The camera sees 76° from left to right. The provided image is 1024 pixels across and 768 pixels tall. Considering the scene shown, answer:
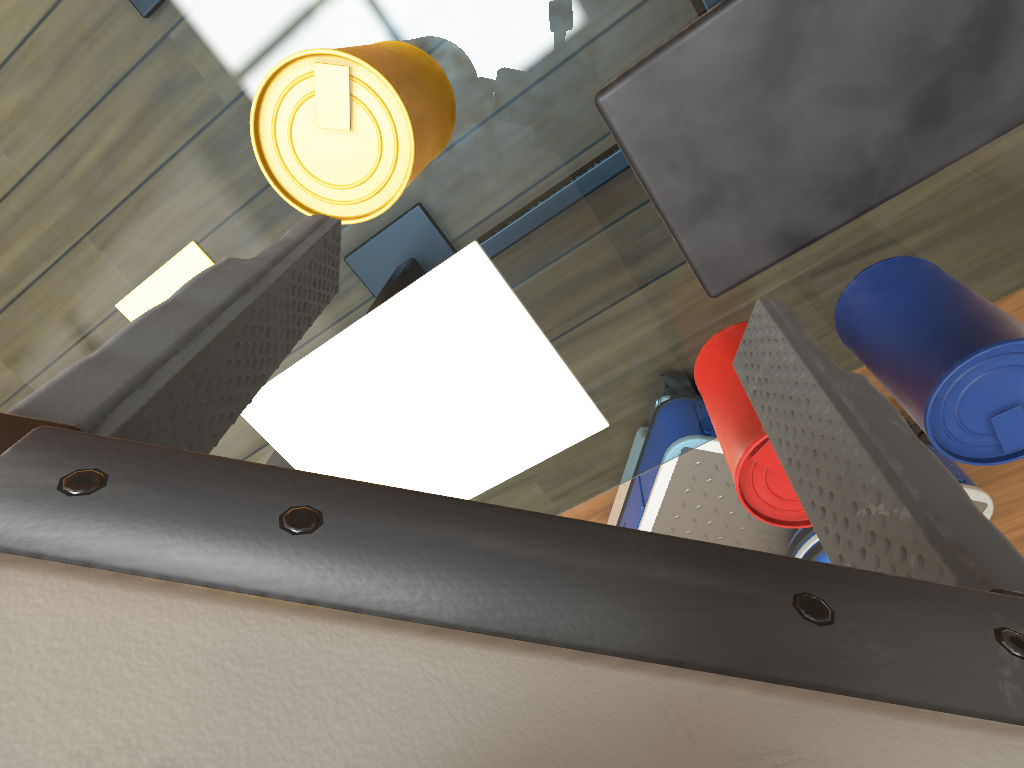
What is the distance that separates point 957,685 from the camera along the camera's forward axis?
0.224 ft

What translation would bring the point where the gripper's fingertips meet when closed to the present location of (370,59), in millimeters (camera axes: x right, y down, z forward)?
(-67, -102, 57)

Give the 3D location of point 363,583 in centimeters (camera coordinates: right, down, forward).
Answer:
(-1.5, 2.0, 6.6)

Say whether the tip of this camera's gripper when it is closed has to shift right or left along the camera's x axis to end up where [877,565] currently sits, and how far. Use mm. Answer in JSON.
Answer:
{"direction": "right", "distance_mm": 57}

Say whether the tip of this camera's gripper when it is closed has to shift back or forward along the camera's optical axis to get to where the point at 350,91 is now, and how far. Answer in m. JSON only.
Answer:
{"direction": "forward", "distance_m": 0.053}

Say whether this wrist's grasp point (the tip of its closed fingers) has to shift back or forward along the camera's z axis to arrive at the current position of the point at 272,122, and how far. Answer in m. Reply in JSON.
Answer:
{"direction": "forward", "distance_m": 0.060}

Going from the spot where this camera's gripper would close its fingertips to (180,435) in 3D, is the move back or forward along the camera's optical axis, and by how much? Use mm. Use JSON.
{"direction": "back", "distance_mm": 90}

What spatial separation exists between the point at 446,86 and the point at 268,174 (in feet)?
0.414

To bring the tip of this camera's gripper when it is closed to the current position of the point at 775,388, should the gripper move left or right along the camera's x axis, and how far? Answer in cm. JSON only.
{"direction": "right", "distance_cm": 6.1}

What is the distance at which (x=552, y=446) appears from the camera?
47.1 cm

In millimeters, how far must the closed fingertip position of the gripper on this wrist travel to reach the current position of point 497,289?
213

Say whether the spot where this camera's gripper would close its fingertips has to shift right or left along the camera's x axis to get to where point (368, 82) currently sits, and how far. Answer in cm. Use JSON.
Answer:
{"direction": "left", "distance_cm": 6.7}

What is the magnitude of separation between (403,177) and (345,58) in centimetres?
4.9

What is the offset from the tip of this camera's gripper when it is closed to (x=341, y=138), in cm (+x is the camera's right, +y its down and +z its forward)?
(-8.0, -7.2, 6.2)

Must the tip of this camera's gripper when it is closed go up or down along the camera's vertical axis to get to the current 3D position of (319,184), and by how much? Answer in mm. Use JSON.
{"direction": "up", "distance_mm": 56}

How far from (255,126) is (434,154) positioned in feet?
0.318

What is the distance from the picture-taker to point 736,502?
107.1cm

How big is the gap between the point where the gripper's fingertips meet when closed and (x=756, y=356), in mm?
66

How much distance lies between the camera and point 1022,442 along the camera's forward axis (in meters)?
0.314

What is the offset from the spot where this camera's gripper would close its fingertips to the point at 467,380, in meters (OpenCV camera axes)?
(-0.041, 0.026, 0.243)
